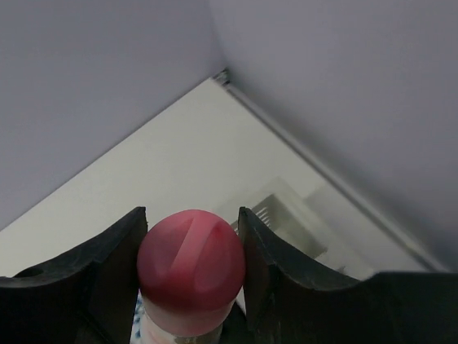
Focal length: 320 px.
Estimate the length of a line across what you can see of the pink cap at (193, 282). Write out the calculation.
Physical size ≈ 4.6 cm
Edges: (182, 212), (202, 332)
Apparent size = sqrt((202 - 182)^2 + (332 - 212)^2) = 122 px
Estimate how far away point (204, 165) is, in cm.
50.9
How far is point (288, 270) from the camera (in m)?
0.078
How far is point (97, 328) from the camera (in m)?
0.083
